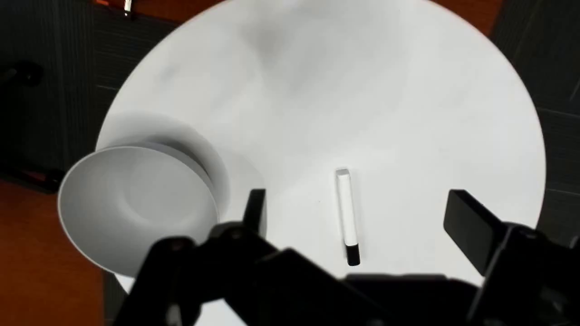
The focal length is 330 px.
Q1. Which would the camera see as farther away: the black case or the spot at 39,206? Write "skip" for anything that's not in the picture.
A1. skip

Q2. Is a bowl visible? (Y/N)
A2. Y

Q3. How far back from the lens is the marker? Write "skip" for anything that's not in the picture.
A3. 0.431 m

